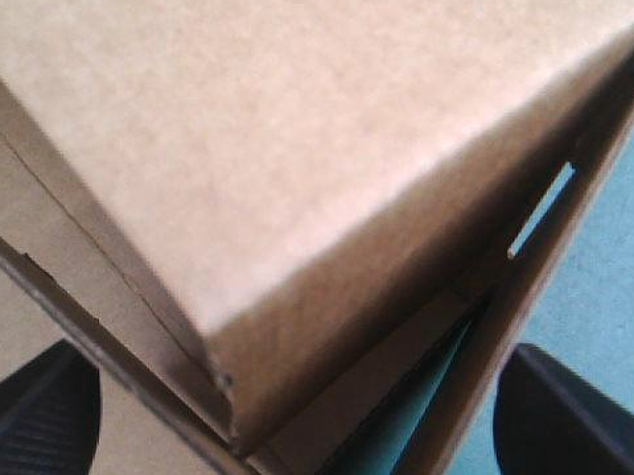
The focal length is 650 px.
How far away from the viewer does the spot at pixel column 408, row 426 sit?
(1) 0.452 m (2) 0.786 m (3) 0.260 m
(3) 0.260 m

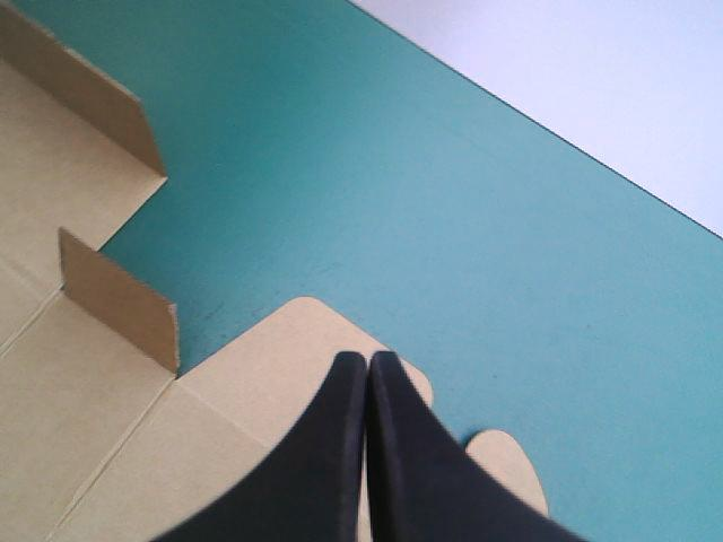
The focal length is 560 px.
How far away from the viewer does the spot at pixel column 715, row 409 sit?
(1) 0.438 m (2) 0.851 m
(1) 0.438 m

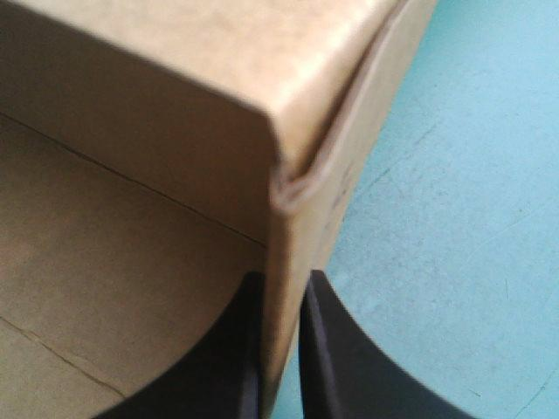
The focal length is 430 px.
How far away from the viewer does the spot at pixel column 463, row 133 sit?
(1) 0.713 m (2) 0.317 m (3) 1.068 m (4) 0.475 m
(2) 0.317 m

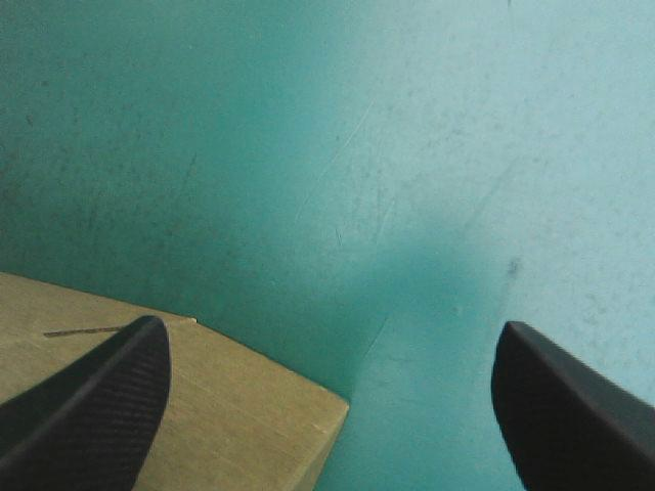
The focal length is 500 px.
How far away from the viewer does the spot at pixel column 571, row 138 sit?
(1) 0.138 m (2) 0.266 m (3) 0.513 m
(2) 0.266 m

